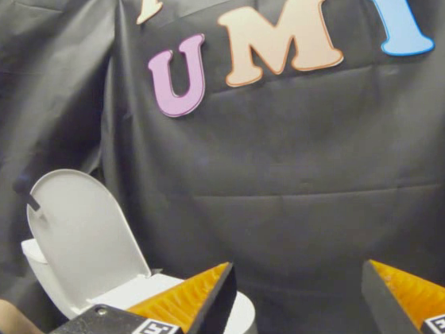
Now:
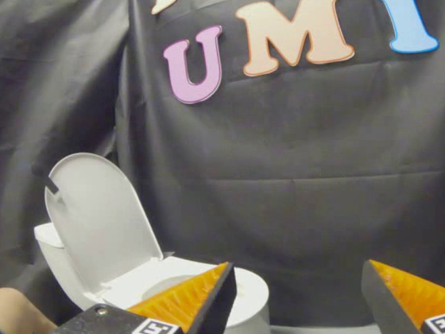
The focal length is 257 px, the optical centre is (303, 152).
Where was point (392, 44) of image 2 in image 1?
[384, 47]
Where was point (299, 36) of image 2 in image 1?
[284, 41]
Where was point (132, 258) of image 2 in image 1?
[118, 274]
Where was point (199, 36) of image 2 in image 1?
[181, 46]
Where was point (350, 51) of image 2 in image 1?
[338, 56]
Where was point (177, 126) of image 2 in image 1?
[162, 140]
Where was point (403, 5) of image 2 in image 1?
[394, 5]
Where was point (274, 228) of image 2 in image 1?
[264, 246]
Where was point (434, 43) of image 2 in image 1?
[429, 44]
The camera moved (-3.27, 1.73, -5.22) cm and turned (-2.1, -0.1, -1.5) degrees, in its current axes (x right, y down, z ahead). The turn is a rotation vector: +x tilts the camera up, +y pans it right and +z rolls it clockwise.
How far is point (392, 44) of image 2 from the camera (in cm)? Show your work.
In image 1: (384, 47)
Lens distortion: too large to triangulate
Depth by eye ≈ 66.9 cm
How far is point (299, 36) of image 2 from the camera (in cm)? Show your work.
In image 1: (284, 41)
Lens distortion: too large to triangulate
Depth by eye ≈ 73.6 cm
